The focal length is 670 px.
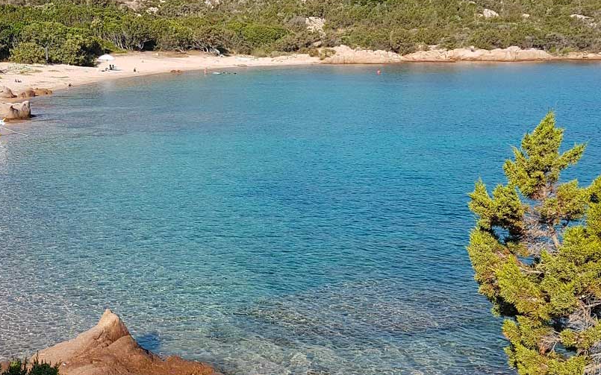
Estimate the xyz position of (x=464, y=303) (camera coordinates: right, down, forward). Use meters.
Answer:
(5.85, 4.28, 25.17)

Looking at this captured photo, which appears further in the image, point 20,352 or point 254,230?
point 254,230

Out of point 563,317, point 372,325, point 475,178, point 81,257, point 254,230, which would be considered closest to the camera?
point 563,317

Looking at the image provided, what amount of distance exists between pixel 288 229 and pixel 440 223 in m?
7.67

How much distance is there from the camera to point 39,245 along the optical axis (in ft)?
96.9

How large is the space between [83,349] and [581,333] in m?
12.7

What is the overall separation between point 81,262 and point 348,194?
1764cm

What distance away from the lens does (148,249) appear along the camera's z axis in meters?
29.8

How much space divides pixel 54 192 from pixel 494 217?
2967cm

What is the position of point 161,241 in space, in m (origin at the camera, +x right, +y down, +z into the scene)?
(-6.59, 2.56, 31.04)

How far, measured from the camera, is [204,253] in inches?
1162

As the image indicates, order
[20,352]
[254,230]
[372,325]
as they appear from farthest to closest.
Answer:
1. [254,230]
2. [372,325]
3. [20,352]

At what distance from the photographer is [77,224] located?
3296 centimetres

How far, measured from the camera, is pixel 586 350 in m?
13.2

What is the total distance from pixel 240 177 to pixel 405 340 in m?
24.1

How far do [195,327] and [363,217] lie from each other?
15317 millimetres

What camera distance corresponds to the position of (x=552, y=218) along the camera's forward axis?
15.4 m

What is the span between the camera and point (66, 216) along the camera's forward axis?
34110 mm

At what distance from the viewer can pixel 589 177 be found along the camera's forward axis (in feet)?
135

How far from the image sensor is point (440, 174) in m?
45.3

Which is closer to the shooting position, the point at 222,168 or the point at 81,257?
the point at 81,257

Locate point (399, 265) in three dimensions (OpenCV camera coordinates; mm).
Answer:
(4060, 3310, 28863)
